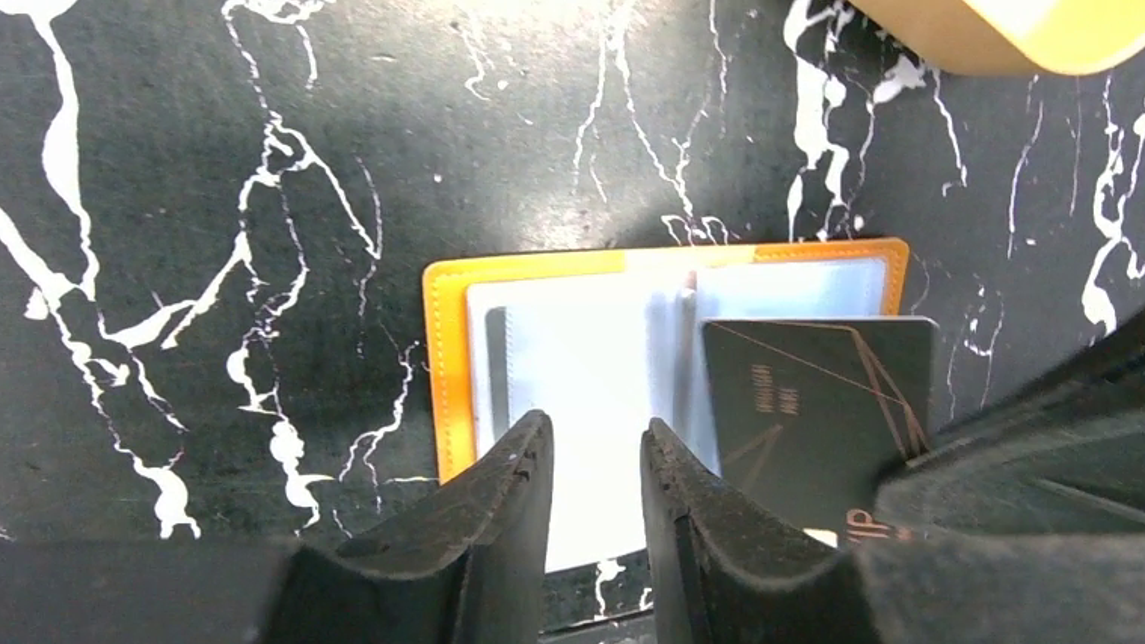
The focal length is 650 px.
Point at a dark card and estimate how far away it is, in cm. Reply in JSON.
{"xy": [816, 383], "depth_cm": 16.1}
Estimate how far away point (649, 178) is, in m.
0.189
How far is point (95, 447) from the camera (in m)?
0.170
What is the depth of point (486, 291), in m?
0.185
